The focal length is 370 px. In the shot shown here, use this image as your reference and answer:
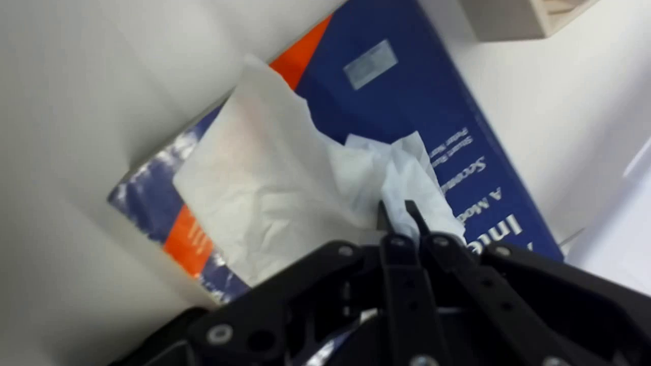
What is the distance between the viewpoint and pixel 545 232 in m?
0.24

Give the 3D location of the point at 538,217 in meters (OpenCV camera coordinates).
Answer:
(0.133, 0.021, 0.235)

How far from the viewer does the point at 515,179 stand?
224 mm

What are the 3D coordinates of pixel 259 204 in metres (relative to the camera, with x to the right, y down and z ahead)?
(-0.033, 0.010, 0.179)

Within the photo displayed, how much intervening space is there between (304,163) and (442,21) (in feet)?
0.44

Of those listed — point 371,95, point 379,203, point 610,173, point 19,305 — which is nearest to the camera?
point 379,203

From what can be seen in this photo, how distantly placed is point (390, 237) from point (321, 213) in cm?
4.8

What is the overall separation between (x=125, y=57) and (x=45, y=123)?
0.06 metres

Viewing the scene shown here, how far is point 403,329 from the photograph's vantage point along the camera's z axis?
7.9 centimetres

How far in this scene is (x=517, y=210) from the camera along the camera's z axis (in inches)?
9.05

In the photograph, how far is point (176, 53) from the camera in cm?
21.0

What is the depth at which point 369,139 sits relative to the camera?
20.0 centimetres

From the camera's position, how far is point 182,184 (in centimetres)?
18.1

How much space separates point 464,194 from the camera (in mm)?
220

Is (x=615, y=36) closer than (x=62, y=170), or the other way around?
(x=62, y=170)

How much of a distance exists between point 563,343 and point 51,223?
267 millimetres

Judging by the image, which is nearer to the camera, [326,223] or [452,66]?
[326,223]

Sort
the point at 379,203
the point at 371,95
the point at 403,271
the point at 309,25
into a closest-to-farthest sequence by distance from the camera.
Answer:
the point at 403,271, the point at 379,203, the point at 371,95, the point at 309,25

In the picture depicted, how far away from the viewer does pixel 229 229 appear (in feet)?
0.60

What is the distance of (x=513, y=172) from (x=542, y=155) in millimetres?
64

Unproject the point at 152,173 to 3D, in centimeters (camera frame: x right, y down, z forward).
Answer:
(-8.6, -0.6, 18.3)

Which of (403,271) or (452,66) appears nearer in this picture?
(403,271)

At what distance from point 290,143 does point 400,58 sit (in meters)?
0.07
